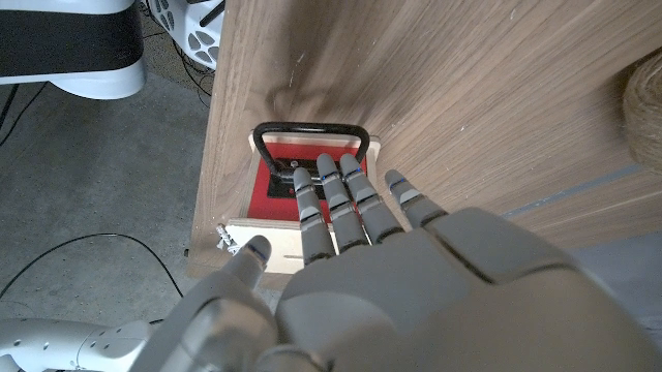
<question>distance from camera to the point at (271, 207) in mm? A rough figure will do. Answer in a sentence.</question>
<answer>The point at (271, 207) appears at a camera distance of 216 millimeters.</answer>
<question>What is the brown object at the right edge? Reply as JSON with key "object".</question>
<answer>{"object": "coil of twine or rope"}</answer>
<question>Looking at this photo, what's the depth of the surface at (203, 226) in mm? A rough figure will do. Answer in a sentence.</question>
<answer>From the viewpoint of this photo, the surface at (203, 226) is 475 millimeters away.</answer>
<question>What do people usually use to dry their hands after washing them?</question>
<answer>A towel</answer>
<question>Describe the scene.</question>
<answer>A grey robotic hand reaches over a wood-grain surface toward a black metal handle mounted on a red panel with a light wooden frame. White robotic parts and black cables are visible on the left above a grey floor. Part of a coil of brown twine or rope shows at the right edge.</answer>
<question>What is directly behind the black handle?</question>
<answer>A red panel</answer>
